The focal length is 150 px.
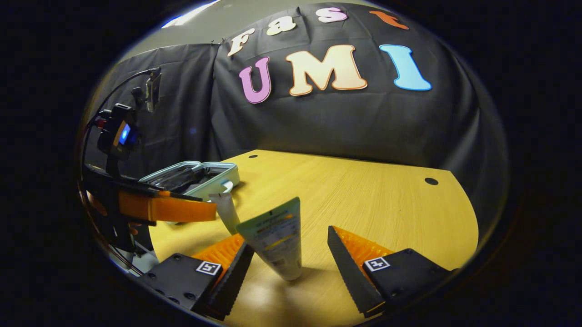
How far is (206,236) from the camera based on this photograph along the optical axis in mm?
266

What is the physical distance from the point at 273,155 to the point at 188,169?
1.529ft

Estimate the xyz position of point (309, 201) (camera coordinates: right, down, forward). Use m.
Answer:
(0.049, 0.103, 0.380)

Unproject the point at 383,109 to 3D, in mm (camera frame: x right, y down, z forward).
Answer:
(384, -279, 477)

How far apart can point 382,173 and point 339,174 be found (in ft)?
0.557

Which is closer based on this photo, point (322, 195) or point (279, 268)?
point (279, 268)

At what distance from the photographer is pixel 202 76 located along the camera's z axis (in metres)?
0.830

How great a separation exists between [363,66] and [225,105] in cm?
95.9

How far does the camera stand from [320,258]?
20.8 cm

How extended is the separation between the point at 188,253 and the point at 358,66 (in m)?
0.923

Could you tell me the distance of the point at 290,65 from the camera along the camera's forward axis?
585 mm

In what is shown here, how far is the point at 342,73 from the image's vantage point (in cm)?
49.3

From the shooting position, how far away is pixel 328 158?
0.677 m

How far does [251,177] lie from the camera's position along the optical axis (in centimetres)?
56.3

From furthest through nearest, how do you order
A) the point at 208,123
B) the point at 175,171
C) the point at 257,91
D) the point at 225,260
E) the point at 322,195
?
the point at 208,123, the point at 257,91, the point at 175,171, the point at 322,195, the point at 225,260

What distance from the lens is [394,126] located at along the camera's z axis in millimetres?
483

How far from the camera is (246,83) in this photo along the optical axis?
2.477 feet

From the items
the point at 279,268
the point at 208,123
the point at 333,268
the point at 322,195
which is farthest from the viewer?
the point at 208,123

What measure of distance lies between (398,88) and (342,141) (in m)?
0.402

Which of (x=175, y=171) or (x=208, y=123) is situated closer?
(x=175, y=171)

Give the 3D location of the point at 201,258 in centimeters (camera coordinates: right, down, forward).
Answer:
(-7.0, 8.0, 7.5)

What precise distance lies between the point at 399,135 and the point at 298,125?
1.613ft

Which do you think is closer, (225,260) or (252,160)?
(225,260)
